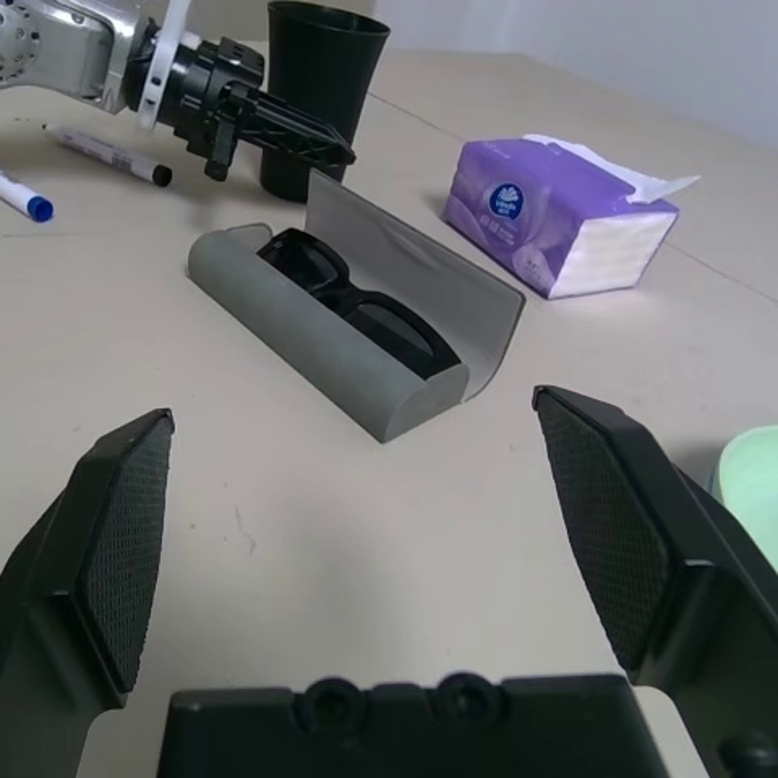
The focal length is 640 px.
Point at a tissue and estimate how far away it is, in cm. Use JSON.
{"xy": [576, 222], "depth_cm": 38.8}
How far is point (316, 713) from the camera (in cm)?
6.3
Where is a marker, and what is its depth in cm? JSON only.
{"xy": [125, 161], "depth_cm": 44.8}
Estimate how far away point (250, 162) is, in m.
0.513
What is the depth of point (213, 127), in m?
0.365
